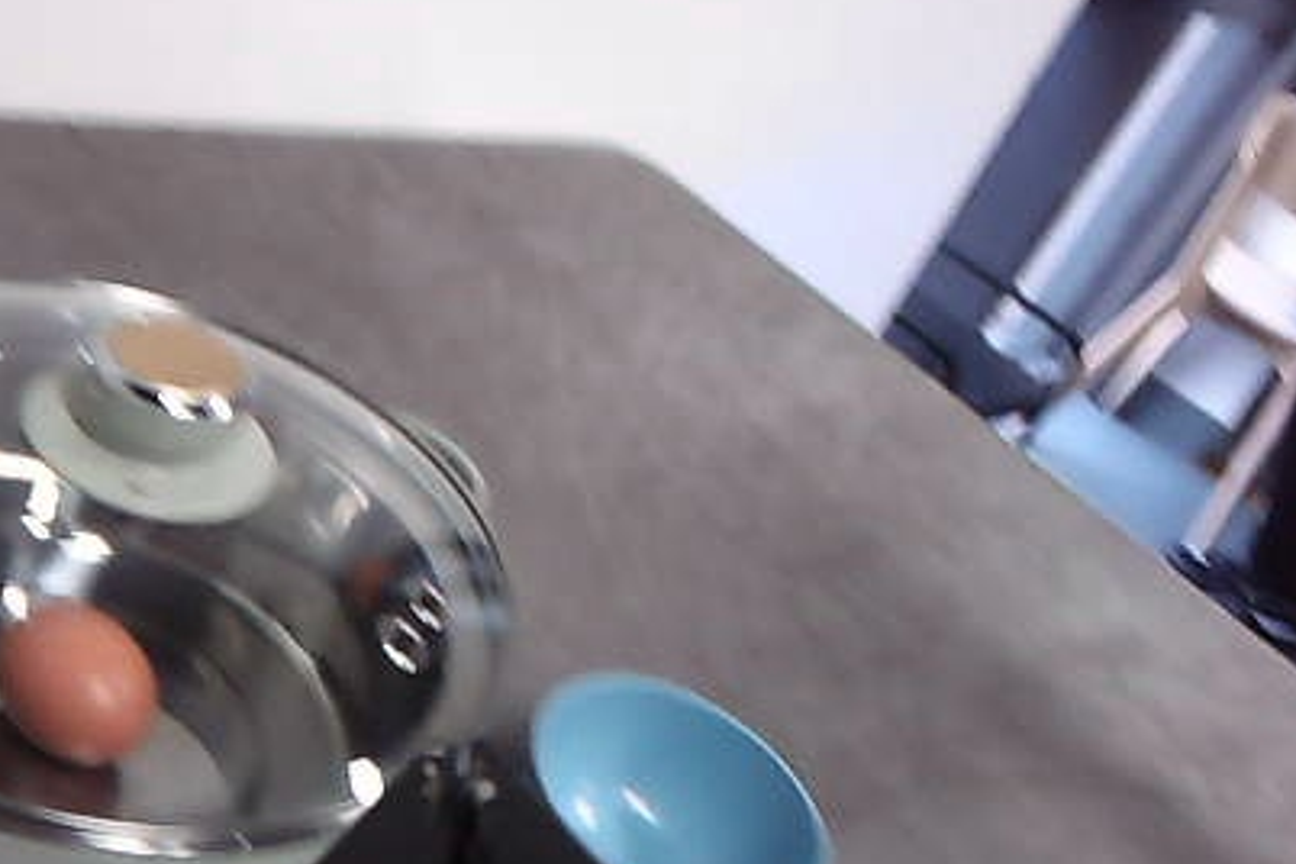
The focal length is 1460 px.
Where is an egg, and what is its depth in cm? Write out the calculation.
Position in the image: (78, 685)
Endpoints: (29, 617), (127, 754)
Size in pixels = √((127 − 29)² + (754 − 617)²) = 168 px
Actual size ≈ 5.5 cm
Distance = focal length × actual size ÷ size in pixels = 1460 × 5.5 ÷ 168 = 47.8 cm
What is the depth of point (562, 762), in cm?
56.1
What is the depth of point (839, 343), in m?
1.087
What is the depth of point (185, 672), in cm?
52.6
